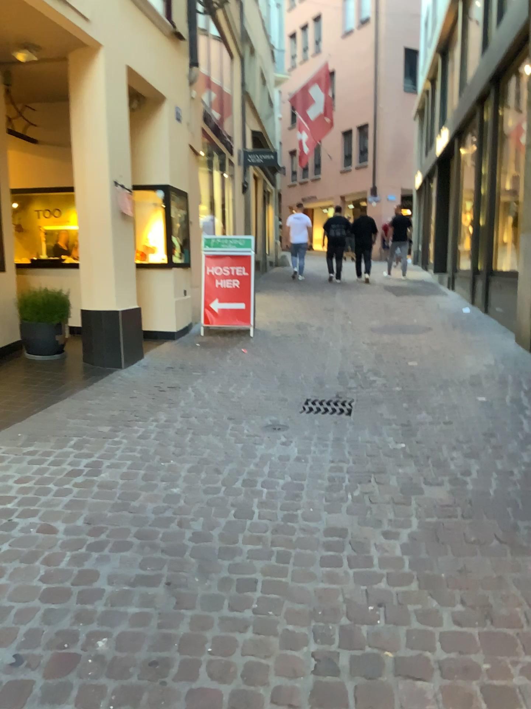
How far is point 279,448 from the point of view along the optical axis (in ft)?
11.1

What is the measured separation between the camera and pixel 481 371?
4922mm

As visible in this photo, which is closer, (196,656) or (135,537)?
(196,656)

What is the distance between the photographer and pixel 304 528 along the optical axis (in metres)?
2.50

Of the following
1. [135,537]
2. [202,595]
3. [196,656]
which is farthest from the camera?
[135,537]

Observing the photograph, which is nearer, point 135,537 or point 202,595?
point 202,595

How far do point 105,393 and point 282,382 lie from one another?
55.5 inches

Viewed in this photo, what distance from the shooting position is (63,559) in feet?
7.40

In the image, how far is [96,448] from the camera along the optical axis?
3359 millimetres

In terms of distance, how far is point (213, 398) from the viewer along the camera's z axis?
436 centimetres

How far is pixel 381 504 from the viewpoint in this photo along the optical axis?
268cm

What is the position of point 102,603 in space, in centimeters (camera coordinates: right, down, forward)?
(-55, 87, 199)

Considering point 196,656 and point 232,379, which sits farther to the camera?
point 232,379

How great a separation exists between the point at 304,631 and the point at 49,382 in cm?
347

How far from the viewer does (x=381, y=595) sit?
6.64 feet

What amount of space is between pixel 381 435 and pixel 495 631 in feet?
5.83

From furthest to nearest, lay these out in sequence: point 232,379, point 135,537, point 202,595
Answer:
point 232,379 → point 135,537 → point 202,595

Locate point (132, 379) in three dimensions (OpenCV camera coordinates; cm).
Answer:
(-110, 27, 490)

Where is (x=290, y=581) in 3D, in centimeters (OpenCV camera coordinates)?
(9, 85, 213)

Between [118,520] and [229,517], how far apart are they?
0.48 m

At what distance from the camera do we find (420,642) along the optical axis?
1.79 metres

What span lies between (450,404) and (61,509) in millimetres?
2645

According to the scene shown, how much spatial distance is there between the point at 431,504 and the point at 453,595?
671 millimetres
